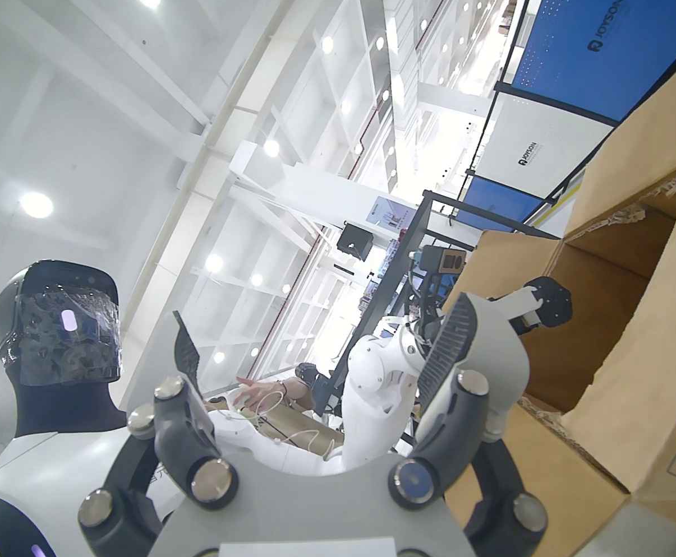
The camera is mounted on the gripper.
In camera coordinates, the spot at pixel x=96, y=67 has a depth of 2.5 m.
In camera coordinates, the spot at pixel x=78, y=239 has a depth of 3.0 m.
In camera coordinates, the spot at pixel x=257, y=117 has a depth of 3.5 m.
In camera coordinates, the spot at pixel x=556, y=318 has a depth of 0.3 m.
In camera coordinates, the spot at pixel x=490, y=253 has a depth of 0.5 m.
